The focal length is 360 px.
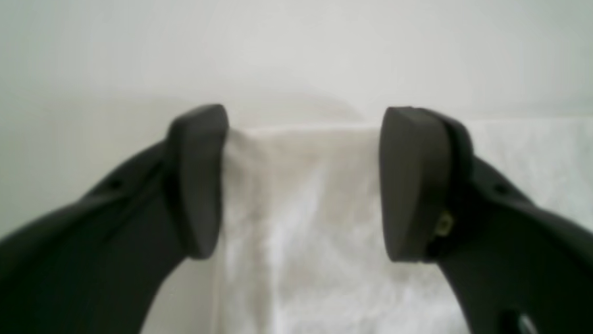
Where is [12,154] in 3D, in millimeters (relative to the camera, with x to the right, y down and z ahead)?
(-99, -4, 128)

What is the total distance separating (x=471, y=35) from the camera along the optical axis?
0.124 meters

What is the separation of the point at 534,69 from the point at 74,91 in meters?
0.164

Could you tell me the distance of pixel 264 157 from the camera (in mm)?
122

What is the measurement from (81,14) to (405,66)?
0.118 meters

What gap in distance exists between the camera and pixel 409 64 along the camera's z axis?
12.5 centimetres

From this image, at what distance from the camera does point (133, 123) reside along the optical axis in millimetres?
127

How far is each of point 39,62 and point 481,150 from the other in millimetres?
160

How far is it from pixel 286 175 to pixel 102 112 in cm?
6.9

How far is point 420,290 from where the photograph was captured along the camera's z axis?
121 mm

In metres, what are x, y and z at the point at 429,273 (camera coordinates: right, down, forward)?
(0.045, 0.036, 0.121)

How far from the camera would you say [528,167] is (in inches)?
4.86

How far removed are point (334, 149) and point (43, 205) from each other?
10.3 centimetres

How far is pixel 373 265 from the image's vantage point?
12.2 cm

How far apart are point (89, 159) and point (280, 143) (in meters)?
0.067

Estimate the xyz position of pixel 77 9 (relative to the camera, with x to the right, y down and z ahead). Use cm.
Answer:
(-7.9, -5.7, 13.0)

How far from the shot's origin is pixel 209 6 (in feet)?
0.421

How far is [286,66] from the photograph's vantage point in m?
0.126
